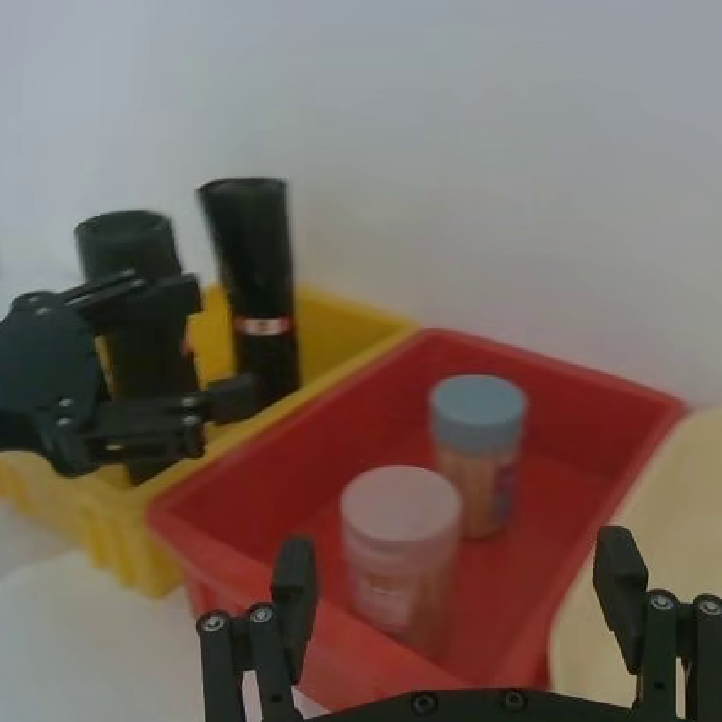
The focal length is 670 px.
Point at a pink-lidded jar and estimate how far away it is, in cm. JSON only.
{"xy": [399, 508], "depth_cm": 27.2}
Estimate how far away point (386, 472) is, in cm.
29.0
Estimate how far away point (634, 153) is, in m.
0.347
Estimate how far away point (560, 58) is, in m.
0.346
